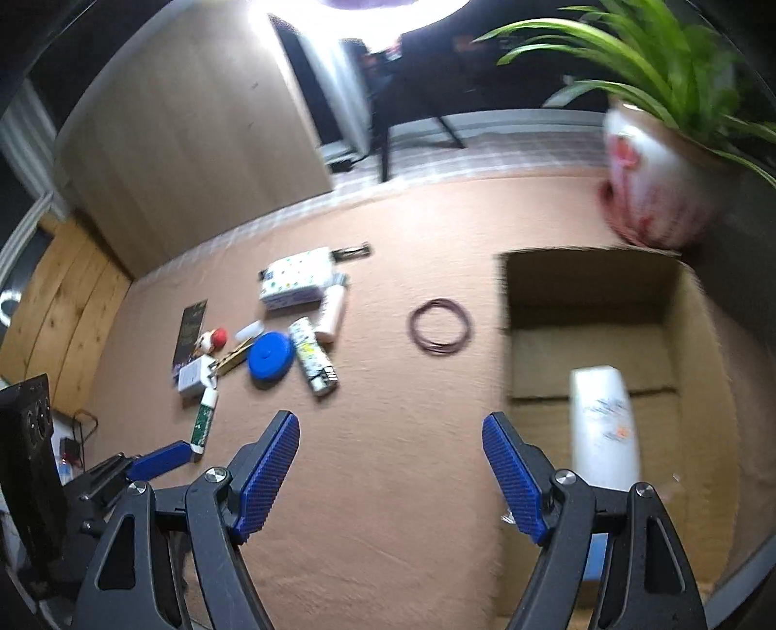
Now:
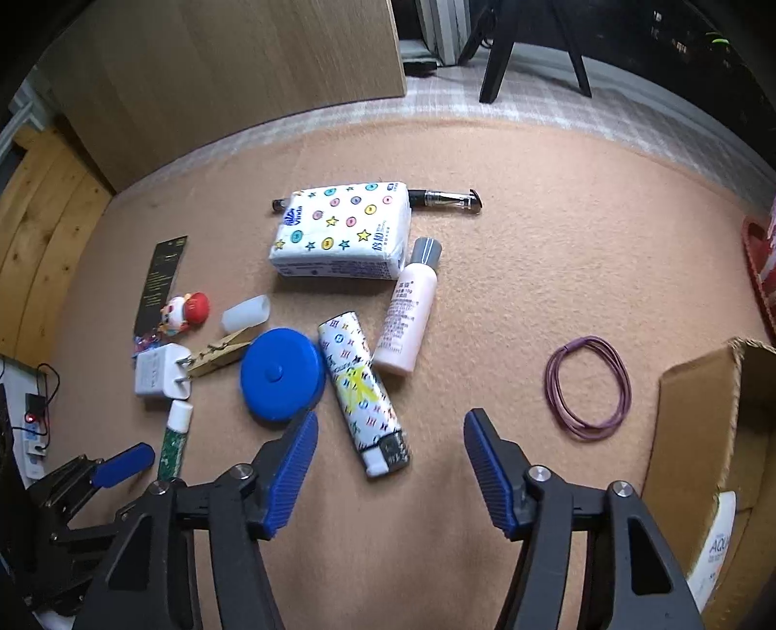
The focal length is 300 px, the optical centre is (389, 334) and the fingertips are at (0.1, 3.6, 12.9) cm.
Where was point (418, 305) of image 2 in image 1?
[331, 304]
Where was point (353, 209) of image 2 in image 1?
[301, 266]
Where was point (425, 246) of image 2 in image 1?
[338, 276]
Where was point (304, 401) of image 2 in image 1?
[282, 363]
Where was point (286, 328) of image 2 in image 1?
[271, 332]
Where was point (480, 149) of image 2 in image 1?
[376, 215]
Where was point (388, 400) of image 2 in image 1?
[323, 353]
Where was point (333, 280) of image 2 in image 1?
[297, 306]
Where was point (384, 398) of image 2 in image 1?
[320, 352]
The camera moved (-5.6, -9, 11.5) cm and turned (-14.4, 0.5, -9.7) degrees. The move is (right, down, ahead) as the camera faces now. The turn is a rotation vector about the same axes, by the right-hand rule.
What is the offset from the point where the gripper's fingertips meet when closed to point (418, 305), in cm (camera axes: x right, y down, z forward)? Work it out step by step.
Same point in image 1: (331, 304)
Lens distortion: small
Corrected for the turn = (331, 304) rotated by (14.4, -0.5, 9.7) degrees = (337, 214)
Disparity in y = 214 - 305 = -91 px
Pixels from centre = 214 - 334 = -120 px
Depth = (focal length * move down - pixels from centre * move ahead) / disparity = (300 * (-9) - (-120) * 11.5) / (-91) = (-2700 - (-1380)) / (-91) = -1320 / (-91) = 14.5 cm
Right of the camera = (x - centre x) * depth / focal length = (418 - 389) * 14.5 / 300 = 1.4 cm
Down from the camera = (y - centre y) * depth / focal length = (305 - 334) * 14.5 / 300 = -1.4 cm
Offset = (right, down, depth) - fingertips = (1.4, -1.4, 14.5) - (0.1, 3.6, 12.9) = (1.3, -5.0, 1.6) cm
Would closing now pinch that exact spot? no
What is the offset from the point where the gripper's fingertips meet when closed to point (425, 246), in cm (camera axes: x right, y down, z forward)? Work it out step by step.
Same point in image 1: (338, 276)
Lens distortion: small
Corrected for the turn = (338, 276) rotated by (14.4, -0.5, 9.7) degrees = (349, 183)
Disparity in x = 349 - 425 = -76 px
Pixels from centre = 349 - 389 = -40 px
Depth = (focal length * move right - pixels from centre * move ahead) / disparity = (300 * (-5.6) - (-40) * 11.5) / (-76) = (-1680 - (-460)) / (-76) = -1220 / (-76) = 16.1 cm
Right of the camera: about 2.0 cm
Down from the camera: about -4.9 cm
Offset = (right, down, depth) - fingertips = (2.0, -4.9, 16.1) - (0.1, 3.6, 12.9) = (1.9, -8.5, 3.2) cm
Would closing now pinch that exact spot? no
